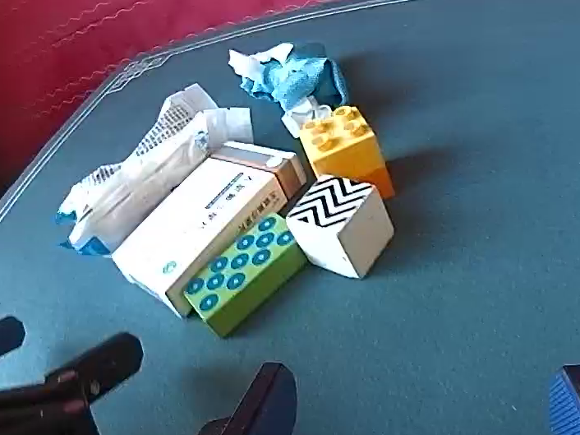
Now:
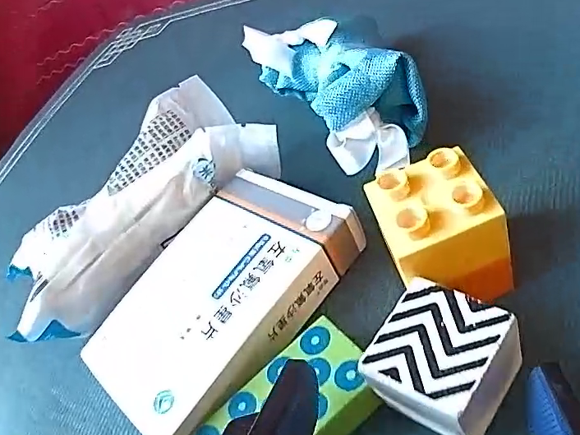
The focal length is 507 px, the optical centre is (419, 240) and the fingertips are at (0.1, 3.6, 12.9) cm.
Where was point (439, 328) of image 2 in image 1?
[332, 195]
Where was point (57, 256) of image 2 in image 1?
[99, 193]
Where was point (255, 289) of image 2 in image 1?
[231, 200]
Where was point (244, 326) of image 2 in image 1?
[223, 219]
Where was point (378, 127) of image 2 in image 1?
[315, 106]
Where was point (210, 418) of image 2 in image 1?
[200, 273]
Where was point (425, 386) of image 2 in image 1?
[321, 222]
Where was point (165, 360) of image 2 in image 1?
[172, 246]
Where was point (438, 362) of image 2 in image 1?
[329, 210]
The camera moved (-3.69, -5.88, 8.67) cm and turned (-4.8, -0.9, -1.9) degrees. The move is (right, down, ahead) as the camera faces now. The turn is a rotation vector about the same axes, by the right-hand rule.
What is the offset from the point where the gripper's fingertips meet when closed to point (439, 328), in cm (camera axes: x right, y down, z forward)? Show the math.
Same point in image 1: (332, 195)
Lens distortion: small
With the camera's turn undone = (332, 195) rotated by (4.8, 0.9, 1.9) degrees = (342, 149)
Shift in y = 149 - 328 = -179 px
Pixels from centre = 149 - 240 = -91 px
Depth = (focal length * move down - pixels from centre * move ahead) / shift = (507 * (-5.88) - (-91) * 8.67) / (-179) = (-2981.16 - (-788.97)) / (-179) = -2192.19 / (-179) = 12.2 cm
Right of the camera = (x - centre x) * depth / focal length = (439 - 419) * 12.2 / 507 = 0.5 cm
Down from the camera = (y - centre y) * depth / focal length = (328 - 240) * 12.2 / 507 = 2.1 cm
Offset = (right, down, depth) - fingertips = (0.5, 2.1, 12.2) - (0.1, 3.6, 12.9) = (0.4, -1.5, -0.7) cm
Would closing now pinch that exact spot? maybe
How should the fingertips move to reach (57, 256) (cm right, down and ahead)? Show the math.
Same point in image 1: (99, 193)
Lens distortion: too large to triangulate
Depth by eye: about 15.8 cm
Right of the camera: about -13.9 cm
Down from the camera: about 0.6 cm
Offset = (right, down, depth) - fingertips = (-13.9, 0.6, 15.8) - (0.1, 3.6, 12.9) = (-14.0, -3.0, 2.9) cm
Would closing now pinch that exact spot? no
